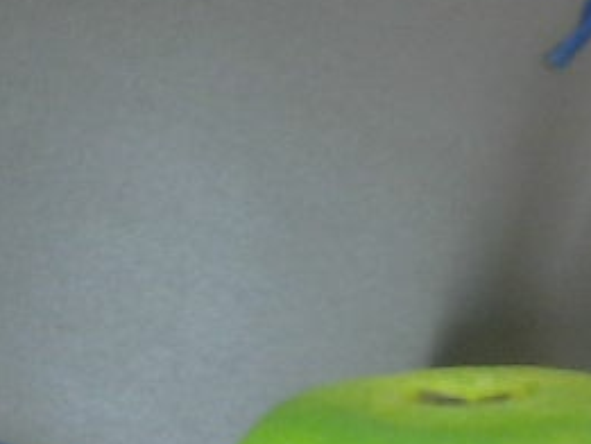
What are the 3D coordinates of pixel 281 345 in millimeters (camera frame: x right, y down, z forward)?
(-2, 22, 190)

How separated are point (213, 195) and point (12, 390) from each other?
55 mm

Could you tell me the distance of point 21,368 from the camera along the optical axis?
0.203 m

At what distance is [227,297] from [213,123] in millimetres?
31

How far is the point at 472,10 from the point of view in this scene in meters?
0.177

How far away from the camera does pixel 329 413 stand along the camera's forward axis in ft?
0.524

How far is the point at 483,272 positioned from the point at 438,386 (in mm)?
22

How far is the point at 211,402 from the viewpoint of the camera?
0.638 feet

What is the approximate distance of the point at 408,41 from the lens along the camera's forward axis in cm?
18.0

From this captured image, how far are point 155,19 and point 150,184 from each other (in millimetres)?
29

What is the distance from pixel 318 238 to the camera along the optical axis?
18.7 centimetres

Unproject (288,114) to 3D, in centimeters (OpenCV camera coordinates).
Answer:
(-0.1, -1.9, 18.6)

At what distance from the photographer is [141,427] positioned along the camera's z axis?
198 mm

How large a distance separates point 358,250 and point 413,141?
0.021 m

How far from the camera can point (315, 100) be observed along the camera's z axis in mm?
185

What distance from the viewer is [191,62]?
19.0cm

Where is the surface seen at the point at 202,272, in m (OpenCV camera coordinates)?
(-0.017, 0.009, 0.193)

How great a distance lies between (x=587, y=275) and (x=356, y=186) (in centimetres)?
4.3
